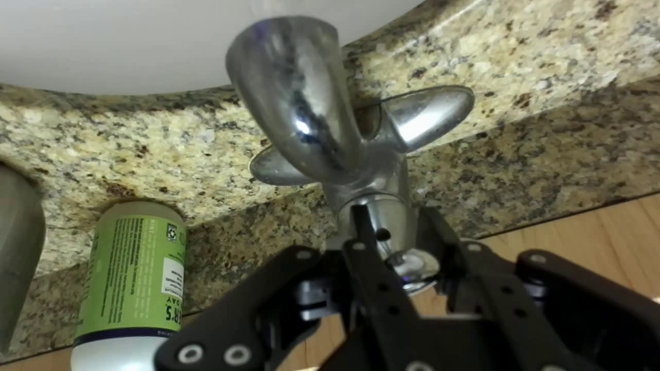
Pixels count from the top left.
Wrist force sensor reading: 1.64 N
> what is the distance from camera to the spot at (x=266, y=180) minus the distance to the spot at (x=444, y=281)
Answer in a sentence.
The extra depth of the spot at (x=266, y=180) over the spot at (x=444, y=281) is 0.153 m.
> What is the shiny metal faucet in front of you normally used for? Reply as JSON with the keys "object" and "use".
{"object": "faucet", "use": "turning on and controlling the flow of water"}
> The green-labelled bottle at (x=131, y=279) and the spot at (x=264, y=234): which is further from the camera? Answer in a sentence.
Between the green-labelled bottle at (x=131, y=279) and the spot at (x=264, y=234), the one lying at greater depth is the spot at (x=264, y=234).
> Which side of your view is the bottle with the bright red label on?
The bottle is on the left, but its label is green, not red.
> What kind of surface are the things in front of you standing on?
They are on a speckled, granite-like countertop in beige, brown and black.
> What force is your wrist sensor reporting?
1.64 N
